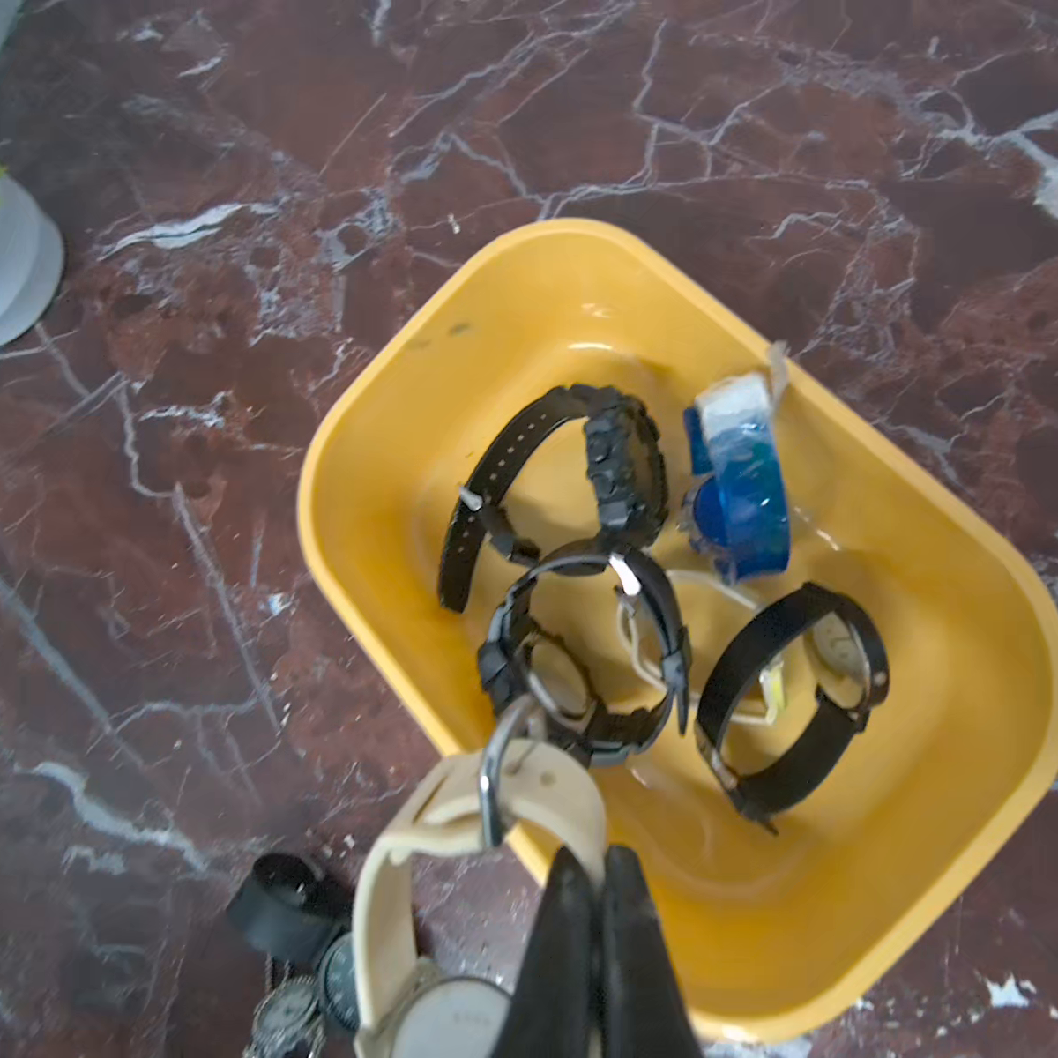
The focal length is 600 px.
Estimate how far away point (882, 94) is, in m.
0.28
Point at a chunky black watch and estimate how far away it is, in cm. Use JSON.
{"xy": [764, 791], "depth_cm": 21.6}
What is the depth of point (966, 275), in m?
0.26
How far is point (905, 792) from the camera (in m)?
0.21
